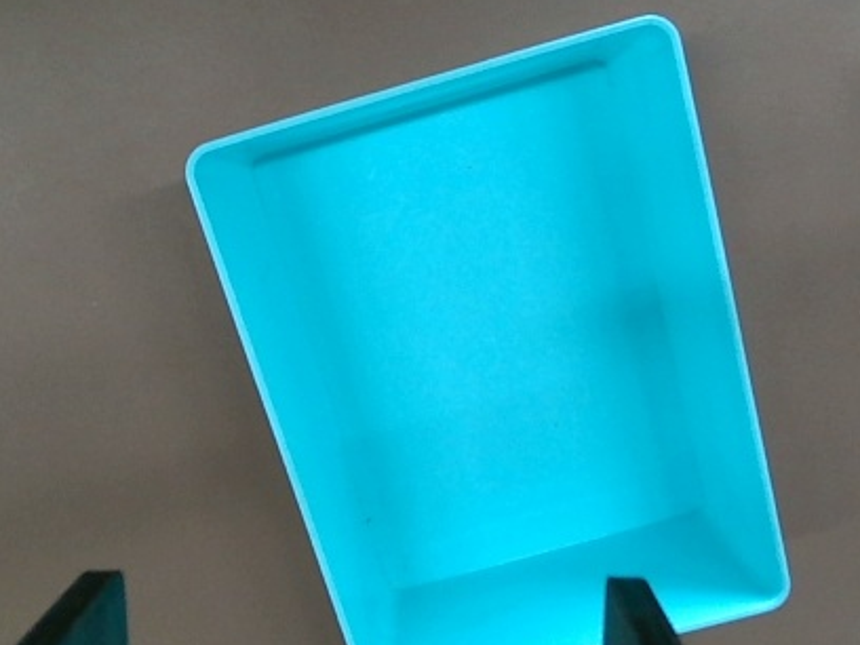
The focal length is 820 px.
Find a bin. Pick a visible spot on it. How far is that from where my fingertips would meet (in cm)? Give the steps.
Where the fingertips would meet: pixel (372, 595), depth ≈ 16.4 cm
Bin: pixel (485, 359), depth ≈ 50.9 cm
Forward = object depth - fingertip depth = 50.9 - 16.4 = 34.5 cm
Right of the fingertips ≈ 4.8 cm
Down from the fingertips ≈ -2.2 cm
Straight-line distance = sqrt(forward^2 + right^2 + down^2) = sqrt(34.5^2 + 4.8^2 + (-2.2)^2) = 34.9 cm
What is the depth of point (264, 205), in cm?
48.2
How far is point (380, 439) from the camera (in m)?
0.52
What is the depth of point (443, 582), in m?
0.54
